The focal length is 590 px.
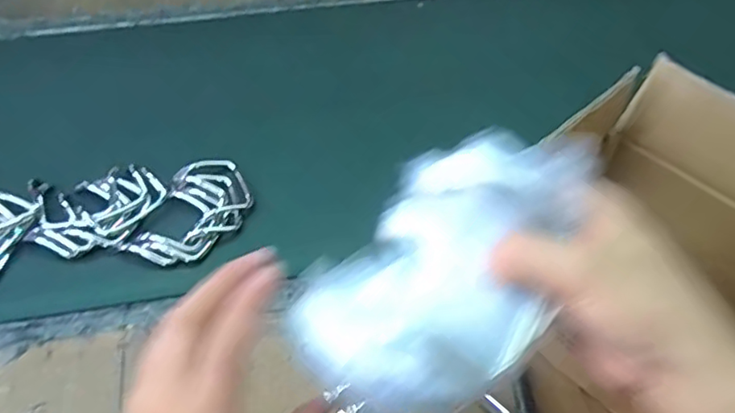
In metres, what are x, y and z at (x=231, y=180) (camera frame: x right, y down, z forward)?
(-0.158, -0.030, 0.685)

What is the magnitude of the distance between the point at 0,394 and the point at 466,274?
47.7cm

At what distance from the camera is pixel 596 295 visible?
0.243 m

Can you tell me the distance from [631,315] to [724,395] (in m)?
0.049

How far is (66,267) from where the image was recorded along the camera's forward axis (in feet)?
2.059

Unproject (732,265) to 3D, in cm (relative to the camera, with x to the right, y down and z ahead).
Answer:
(32.8, 5.3, 52.8)

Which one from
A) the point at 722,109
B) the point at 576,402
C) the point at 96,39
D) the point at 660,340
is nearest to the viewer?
the point at 660,340

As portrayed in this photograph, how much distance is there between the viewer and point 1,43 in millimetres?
880

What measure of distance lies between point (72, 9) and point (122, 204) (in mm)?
413

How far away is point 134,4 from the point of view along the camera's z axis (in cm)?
95.2

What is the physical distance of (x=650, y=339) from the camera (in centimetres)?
23.7

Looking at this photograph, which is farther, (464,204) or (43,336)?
(43,336)

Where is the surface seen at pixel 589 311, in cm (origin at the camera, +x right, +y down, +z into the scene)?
(9.3, 4.4, 24.5)

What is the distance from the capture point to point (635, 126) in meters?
0.522

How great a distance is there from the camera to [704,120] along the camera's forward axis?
0.483m

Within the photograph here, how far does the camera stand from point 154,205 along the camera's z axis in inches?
26.06

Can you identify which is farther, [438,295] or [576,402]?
[576,402]

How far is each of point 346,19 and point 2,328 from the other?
0.633 meters

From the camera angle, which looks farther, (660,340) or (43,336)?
(43,336)

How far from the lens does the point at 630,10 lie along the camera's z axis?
970 millimetres

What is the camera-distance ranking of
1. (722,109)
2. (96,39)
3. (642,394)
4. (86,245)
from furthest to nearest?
(96,39)
(86,245)
(722,109)
(642,394)

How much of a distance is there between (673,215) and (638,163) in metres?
0.057

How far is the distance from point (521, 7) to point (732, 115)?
0.552 m
